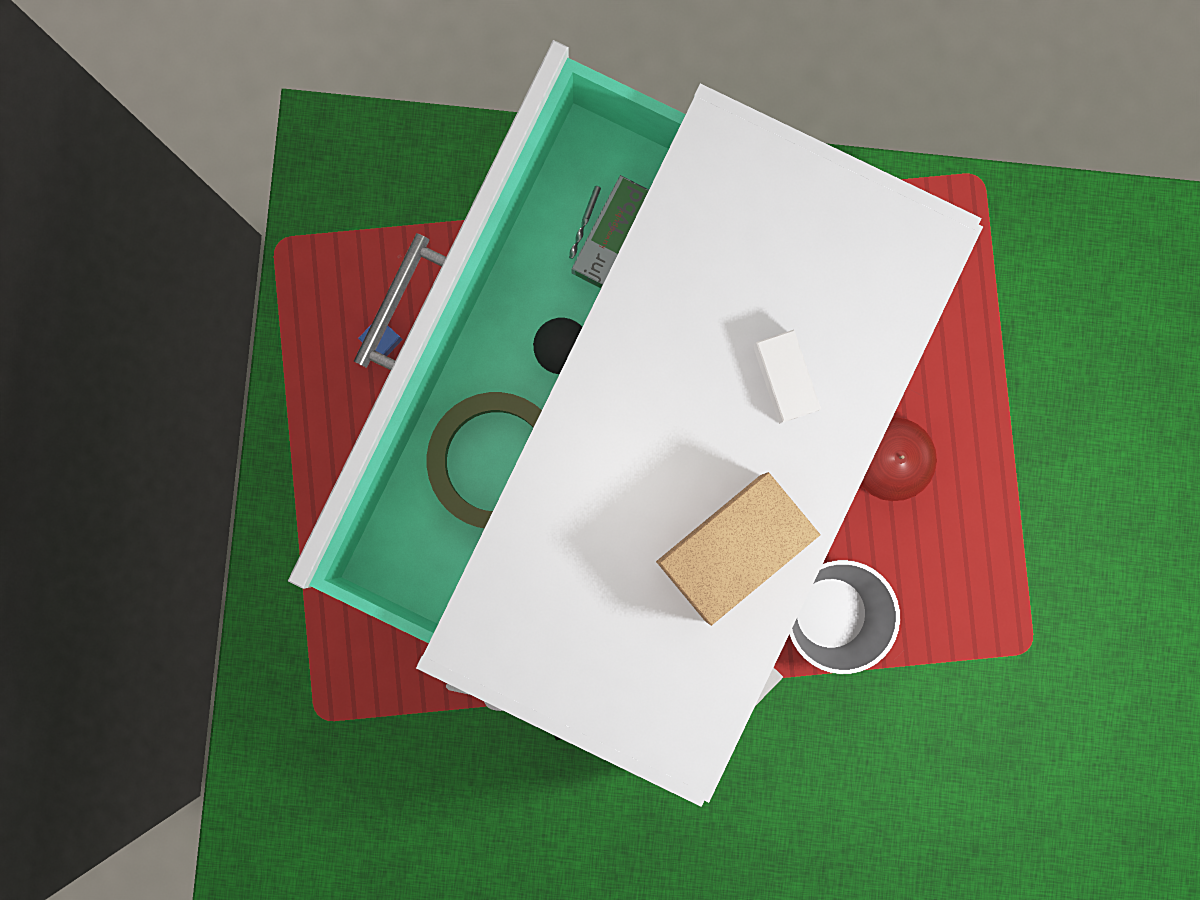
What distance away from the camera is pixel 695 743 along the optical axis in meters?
1.282

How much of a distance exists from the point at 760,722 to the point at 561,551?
0.350m

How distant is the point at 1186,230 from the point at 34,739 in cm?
110.7

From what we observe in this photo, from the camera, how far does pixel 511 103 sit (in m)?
2.533

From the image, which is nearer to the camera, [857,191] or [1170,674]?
[857,191]

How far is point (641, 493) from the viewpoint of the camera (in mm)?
1290

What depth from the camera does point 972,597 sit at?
5.125ft

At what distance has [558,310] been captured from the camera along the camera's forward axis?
56.11 inches

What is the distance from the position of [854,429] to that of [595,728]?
274 millimetres

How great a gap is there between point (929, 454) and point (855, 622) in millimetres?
157

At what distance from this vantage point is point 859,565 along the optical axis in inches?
58.44

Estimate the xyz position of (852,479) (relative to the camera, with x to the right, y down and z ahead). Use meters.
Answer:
(0.175, 0.020, 1.292)

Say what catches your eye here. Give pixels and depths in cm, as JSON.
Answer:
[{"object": "box", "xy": [738, 548], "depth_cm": 122.8}, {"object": "cup", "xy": [846, 618], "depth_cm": 155.6}]

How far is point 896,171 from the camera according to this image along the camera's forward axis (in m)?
1.579

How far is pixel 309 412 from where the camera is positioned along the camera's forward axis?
1.564m

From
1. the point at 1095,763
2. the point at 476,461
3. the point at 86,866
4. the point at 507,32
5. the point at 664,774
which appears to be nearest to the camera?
the point at 664,774

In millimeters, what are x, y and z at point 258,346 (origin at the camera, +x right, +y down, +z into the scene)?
(-287, -87, 1567)

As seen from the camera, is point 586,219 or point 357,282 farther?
point 357,282
